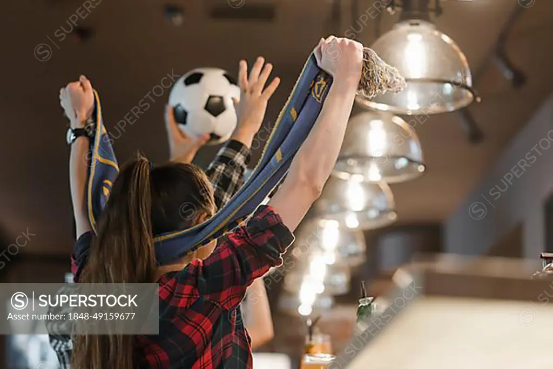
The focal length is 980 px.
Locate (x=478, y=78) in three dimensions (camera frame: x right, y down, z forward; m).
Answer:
(1.52, -0.80, 7.38)

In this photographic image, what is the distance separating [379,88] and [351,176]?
8.46 feet

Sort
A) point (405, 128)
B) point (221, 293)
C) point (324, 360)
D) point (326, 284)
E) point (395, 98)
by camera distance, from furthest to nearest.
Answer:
point (326, 284)
point (405, 128)
point (395, 98)
point (324, 360)
point (221, 293)

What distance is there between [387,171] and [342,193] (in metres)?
1.31

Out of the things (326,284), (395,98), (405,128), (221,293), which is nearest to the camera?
(221,293)

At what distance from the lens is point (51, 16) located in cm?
602

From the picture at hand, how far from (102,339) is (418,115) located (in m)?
5.95

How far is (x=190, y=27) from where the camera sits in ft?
20.7

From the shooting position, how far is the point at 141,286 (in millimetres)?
2307

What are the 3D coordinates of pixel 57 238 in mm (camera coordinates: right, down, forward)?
(-2913, 715, 13062)

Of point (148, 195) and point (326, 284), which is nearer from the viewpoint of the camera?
point (148, 195)

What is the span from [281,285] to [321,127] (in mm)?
14297

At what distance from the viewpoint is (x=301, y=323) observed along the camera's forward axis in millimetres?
15086

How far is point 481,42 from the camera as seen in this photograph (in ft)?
21.9

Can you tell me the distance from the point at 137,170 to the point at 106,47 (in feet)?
14.2

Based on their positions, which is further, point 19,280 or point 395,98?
point 19,280

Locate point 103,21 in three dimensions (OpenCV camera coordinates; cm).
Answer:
(-108, -103, 616)

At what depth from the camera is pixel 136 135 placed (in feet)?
28.3

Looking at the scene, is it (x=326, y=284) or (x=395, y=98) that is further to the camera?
(x=326, y=284)

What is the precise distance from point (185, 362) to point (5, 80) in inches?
211

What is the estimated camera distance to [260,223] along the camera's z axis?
2186mm

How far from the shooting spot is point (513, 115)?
8508mm

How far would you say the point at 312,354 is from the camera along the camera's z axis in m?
3.32
